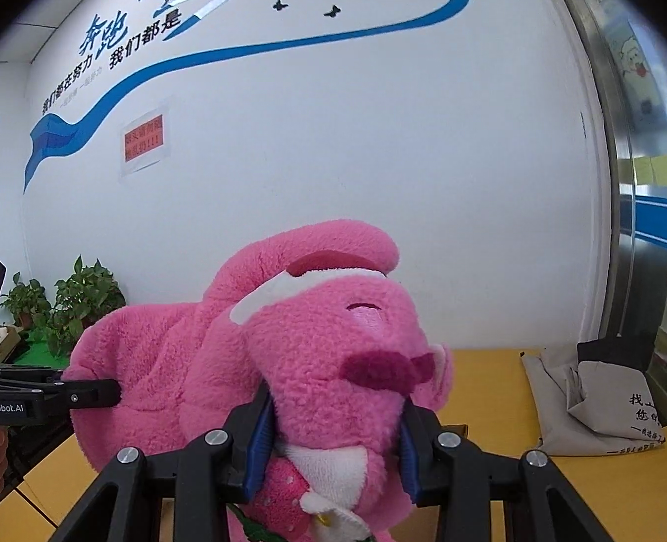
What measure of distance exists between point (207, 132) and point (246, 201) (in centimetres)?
26.1

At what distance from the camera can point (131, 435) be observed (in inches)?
4.74

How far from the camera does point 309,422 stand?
0.264 ft

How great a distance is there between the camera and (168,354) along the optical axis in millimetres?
146

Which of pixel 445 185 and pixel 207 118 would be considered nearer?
pixel 445 185

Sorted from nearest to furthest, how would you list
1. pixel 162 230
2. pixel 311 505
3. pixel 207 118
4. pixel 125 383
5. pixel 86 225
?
pixel 311 505 → pixel 125 383 → pixel 207 118 → pixel 162 230 → pixel 86 225

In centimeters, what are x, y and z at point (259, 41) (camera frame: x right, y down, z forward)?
(-21.1, -67.6, 68.5)

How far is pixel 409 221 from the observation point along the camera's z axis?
2.354ft

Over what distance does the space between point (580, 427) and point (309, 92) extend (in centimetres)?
94.7

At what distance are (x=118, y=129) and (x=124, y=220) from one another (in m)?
0.37

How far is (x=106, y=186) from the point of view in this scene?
955 millimetres

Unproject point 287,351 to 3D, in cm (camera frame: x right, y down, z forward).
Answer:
(-1.5, 2.6, 9.6)

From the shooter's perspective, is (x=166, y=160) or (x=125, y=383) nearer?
(x=125, y=383)

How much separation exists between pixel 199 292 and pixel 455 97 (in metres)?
0.94

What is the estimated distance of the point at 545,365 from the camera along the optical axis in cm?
55.1

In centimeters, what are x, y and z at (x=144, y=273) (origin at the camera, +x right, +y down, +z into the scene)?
(-70.9, -0.3, 99.2)

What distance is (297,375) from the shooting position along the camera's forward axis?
89mm

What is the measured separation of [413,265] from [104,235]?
3.960 feet

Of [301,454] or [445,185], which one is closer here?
[301,454]

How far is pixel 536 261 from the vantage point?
2.132 feet

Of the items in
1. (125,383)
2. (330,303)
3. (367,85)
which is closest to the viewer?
(330,303)

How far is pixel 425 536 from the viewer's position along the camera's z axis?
0.26 meters

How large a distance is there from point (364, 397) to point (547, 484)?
6.0cm
